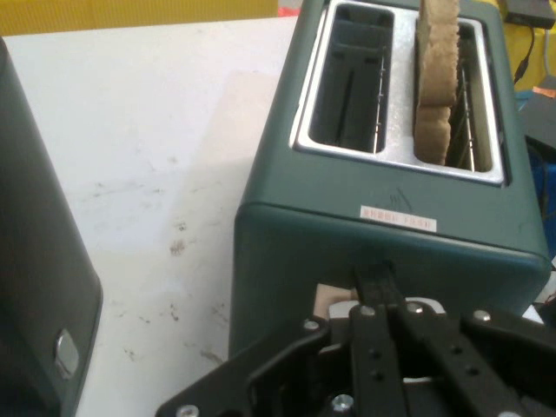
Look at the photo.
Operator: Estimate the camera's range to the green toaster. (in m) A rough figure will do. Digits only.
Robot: 0.22
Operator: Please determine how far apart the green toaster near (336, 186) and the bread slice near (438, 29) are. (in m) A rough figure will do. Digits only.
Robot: 0.08
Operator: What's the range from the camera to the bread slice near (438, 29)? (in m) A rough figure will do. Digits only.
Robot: 0.22
